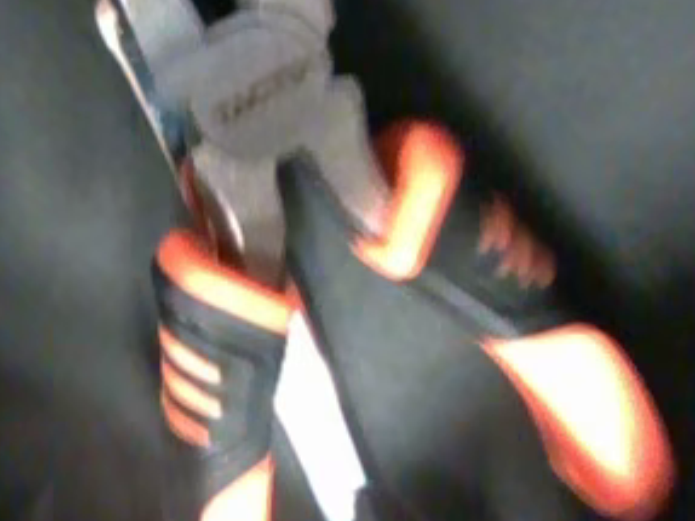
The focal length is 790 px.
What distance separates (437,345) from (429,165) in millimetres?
38

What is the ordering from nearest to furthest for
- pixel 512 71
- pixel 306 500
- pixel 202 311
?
pixel 202 311, pixel 512 71, pixel 306 500

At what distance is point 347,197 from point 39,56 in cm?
4.8

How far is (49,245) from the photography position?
11.7 cm

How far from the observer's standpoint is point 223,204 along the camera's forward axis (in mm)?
92

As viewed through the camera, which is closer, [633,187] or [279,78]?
[279,78]

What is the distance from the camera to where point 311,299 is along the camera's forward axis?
0.408ft

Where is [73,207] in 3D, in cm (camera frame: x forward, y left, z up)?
(11.5, 4.2, 0.8)

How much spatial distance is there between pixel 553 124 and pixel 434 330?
1.42 inches

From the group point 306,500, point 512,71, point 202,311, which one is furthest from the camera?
point 306,500

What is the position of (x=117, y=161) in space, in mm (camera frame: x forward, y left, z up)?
(112, 34, 15)

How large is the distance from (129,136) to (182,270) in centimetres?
3.1

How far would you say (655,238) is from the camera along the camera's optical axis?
0.408ft

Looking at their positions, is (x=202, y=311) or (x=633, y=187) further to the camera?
(x=633, y=187)

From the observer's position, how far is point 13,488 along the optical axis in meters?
0.137

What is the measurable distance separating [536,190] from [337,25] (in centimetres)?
3.8

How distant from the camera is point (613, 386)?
118 mm

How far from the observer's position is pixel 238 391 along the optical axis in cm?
9.3

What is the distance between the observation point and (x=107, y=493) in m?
0.139

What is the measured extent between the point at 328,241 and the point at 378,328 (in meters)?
0.017

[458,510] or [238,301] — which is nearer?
[238,301]

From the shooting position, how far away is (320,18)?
0.094 m

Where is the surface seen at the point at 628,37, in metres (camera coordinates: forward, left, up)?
(0.111, -0.036, 0.030)
